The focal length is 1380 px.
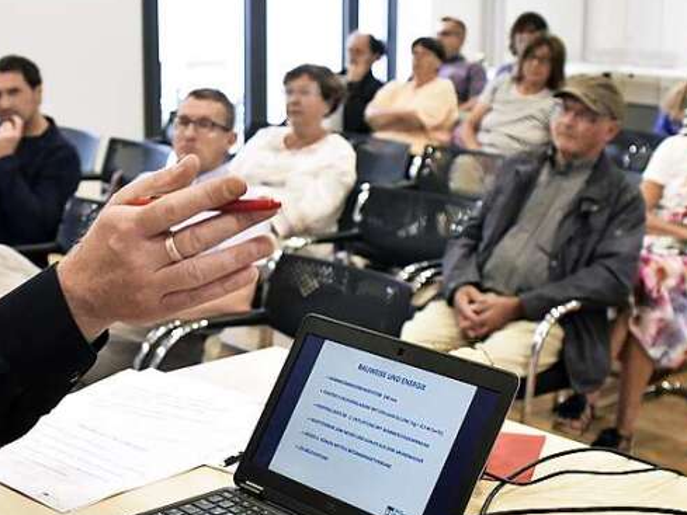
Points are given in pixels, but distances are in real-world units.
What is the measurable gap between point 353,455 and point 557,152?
292 centimetres

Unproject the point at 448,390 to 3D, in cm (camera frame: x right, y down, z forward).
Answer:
(13, 17, 174)

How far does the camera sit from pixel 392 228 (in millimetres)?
5229

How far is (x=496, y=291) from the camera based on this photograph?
14.8ft

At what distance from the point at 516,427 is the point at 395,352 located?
44cm

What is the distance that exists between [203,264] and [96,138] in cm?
543

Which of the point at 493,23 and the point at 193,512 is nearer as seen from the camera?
the point at 193,512

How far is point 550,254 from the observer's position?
4.42m

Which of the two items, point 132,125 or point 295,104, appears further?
point 132,125

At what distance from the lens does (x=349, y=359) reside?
186 cm

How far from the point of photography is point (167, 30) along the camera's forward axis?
31.2ft

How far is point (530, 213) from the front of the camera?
453 centimetres

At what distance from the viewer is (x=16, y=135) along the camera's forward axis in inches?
208

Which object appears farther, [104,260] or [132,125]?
[132,125]

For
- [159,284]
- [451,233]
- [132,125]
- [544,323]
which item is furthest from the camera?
[132,125]

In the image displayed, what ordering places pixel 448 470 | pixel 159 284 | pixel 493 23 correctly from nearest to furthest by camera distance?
pixel 159 284
pixel 448 470
pixel 493 23

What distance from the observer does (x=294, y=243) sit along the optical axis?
5181 mm

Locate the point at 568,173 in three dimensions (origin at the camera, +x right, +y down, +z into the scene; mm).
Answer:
(717, -271, 4504)

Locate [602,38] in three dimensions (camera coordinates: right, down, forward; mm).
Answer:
(2174, -1852, 11878)

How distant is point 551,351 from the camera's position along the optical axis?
4.37 m

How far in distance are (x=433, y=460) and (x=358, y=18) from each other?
9.34m

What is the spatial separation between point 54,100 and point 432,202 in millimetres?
3327

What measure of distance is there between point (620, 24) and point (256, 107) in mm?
3467
